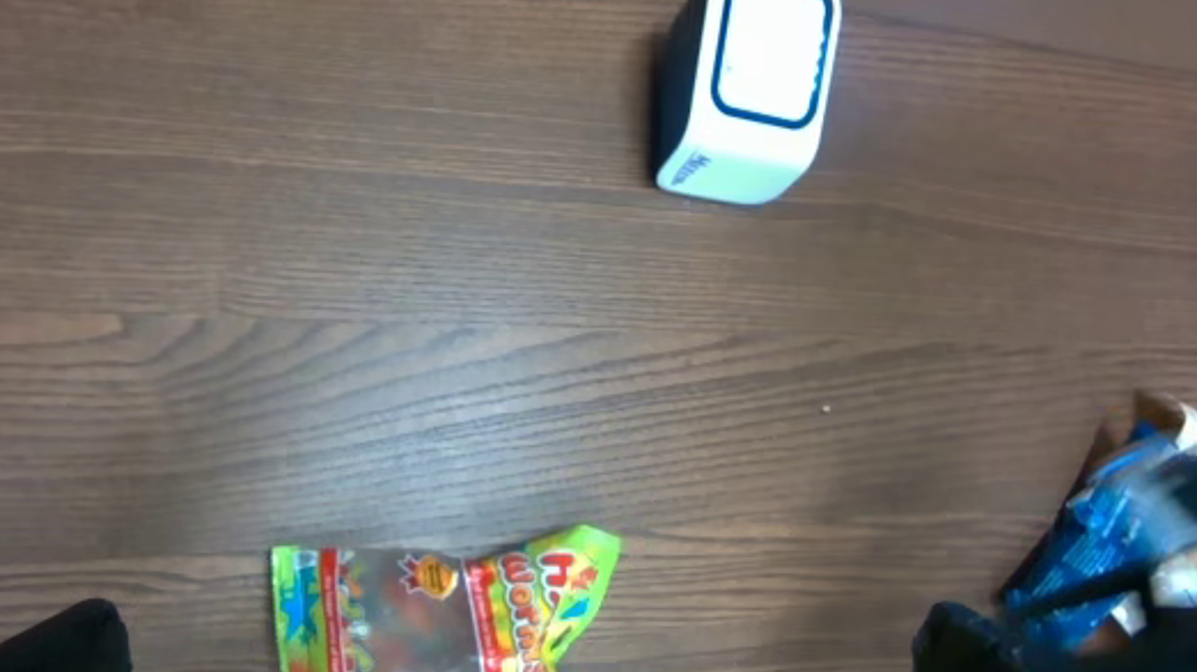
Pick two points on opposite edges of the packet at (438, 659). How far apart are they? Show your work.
Physical size ≈ 13.9 cm
Edges: (281, 661), (559, 658)
Size in the image = √((559 − 281)² + (661 − 658)²) = 278 px
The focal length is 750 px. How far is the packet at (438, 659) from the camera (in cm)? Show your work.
Distance from the camera = focal length × physical size ÷ size in the image = 750 × 13.9 ÷ 278 = 37.5 cm
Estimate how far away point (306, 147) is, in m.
0.426
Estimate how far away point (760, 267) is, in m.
0.499
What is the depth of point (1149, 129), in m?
0.639
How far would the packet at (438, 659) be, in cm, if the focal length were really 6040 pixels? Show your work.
Distance from the camera = focal length × physical size ÷ size in the image = 6040 × 13.9 ÷ 278 = 302.0 cm
